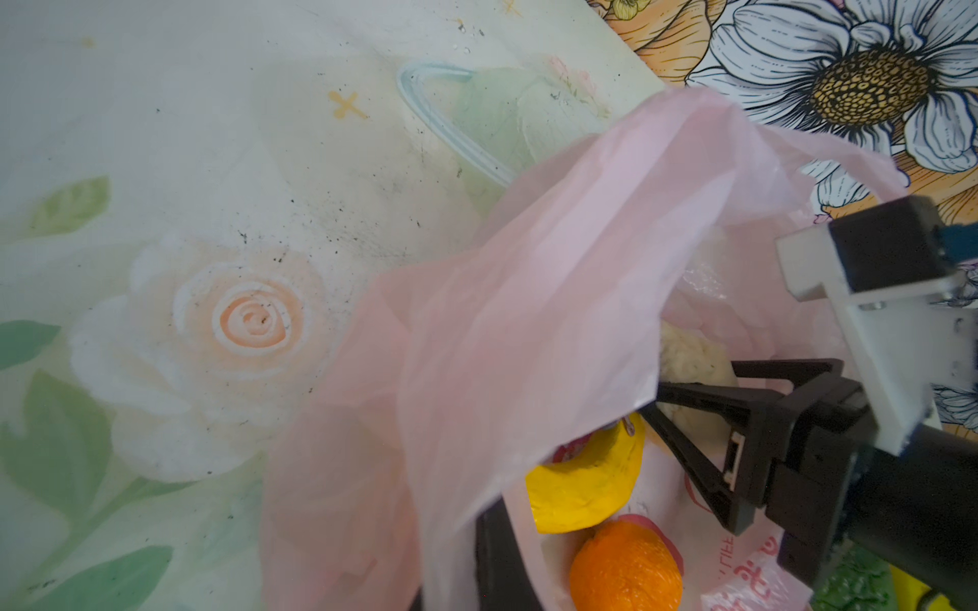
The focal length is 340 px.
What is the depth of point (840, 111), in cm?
41.0
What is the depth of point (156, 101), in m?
0.164
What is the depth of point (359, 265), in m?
0.187
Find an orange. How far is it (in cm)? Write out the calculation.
Location: (626, 576)
Edges: (571, 565), (676, 565)
Size in the image = 676 - 571 = 105 px
True size ≈ 5.0 cm
Depth = focal length × true size / size in the image = 340 × 5.0 / 105 = 16.2 cm
